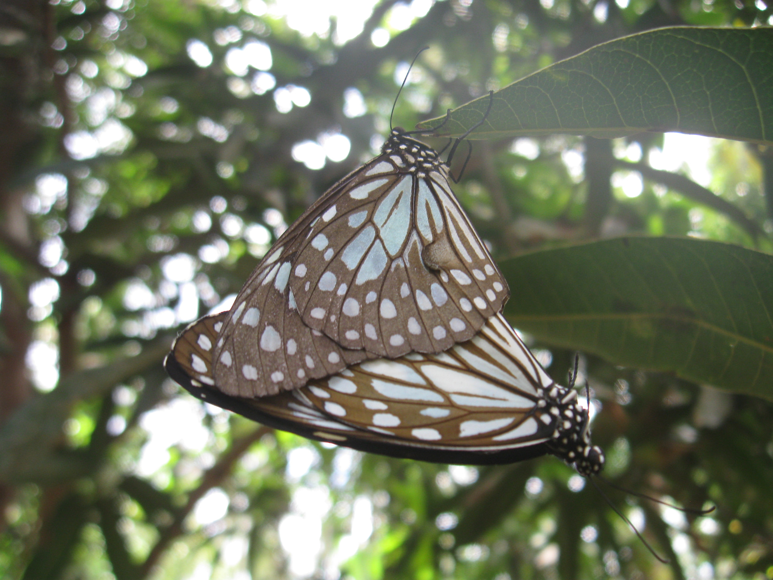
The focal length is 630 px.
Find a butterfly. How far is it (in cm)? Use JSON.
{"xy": [418, 402], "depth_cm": 8.2}
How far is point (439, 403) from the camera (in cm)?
8.2
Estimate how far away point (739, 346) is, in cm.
8.3
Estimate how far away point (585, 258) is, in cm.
8.9
